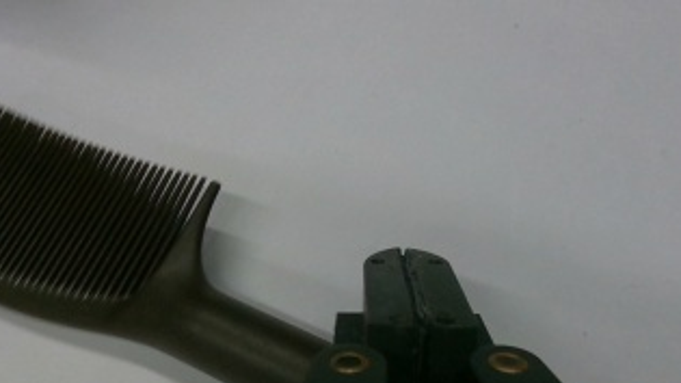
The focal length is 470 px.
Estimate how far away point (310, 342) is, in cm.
9.2
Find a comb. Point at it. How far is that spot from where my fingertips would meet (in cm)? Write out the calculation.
Where the fingertips would meet: pixel (399, 286), depth ≈ 11.2 cm
Comb: pixel (59, 223), depth ≈ 12.1 cm
Ahead = object depth - fingertip depth = 12.1 - 11.2 = 0.9 cm
Right of the fingertips ≈ -8.7 cm
Down from the fingertips ≈ -1.6 cm
Straight-line distance = sqrt(ahead^2 + right^2 + down^2) = sqrt(0.9^2 + (-8.7)^2 + (-1.6)^2) = 8.9 cm
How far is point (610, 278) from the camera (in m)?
0.127
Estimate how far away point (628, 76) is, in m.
0.159
